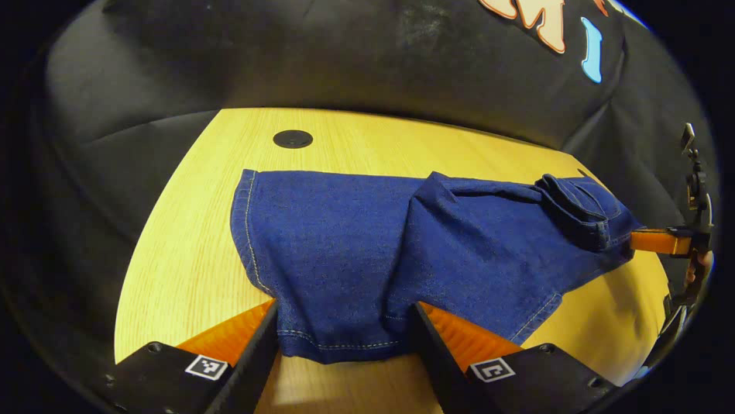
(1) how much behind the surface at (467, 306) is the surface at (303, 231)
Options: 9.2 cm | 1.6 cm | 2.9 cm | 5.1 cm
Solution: 2.9 cm
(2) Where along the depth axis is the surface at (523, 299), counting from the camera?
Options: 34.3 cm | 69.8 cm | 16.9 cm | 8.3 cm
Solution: 16.9 cm
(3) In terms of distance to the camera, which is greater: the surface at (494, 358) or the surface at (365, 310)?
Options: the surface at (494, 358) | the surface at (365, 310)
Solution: the surface at (365, 310)
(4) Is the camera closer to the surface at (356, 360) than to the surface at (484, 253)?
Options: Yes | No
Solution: Yes
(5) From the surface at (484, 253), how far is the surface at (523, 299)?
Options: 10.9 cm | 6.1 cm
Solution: 6.1 cm
